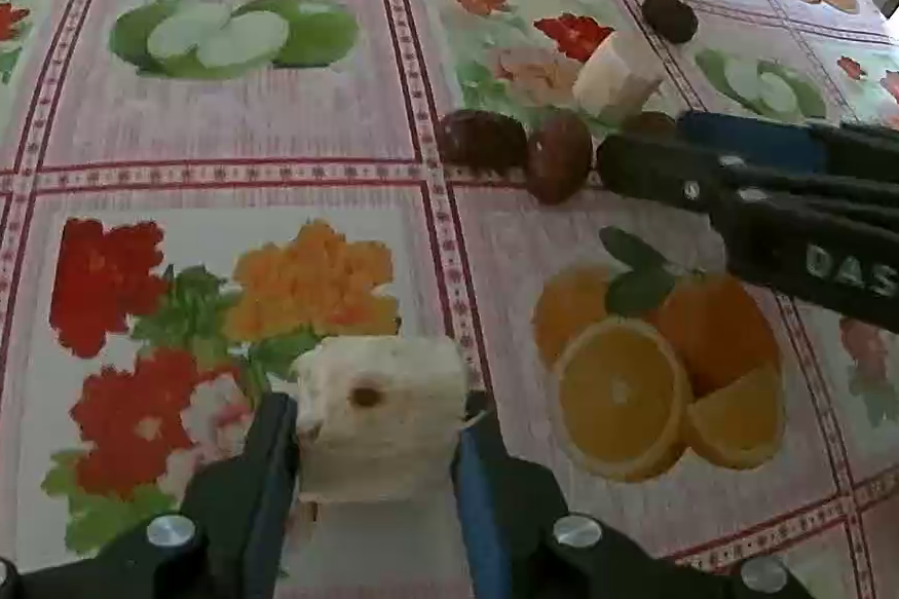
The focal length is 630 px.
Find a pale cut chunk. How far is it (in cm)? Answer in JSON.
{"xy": [381, 404], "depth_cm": 10.3}
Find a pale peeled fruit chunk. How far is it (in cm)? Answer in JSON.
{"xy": [622, 75], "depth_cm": 19.1}
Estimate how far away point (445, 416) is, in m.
0.10
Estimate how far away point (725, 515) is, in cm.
14.0
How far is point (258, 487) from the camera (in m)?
0.09
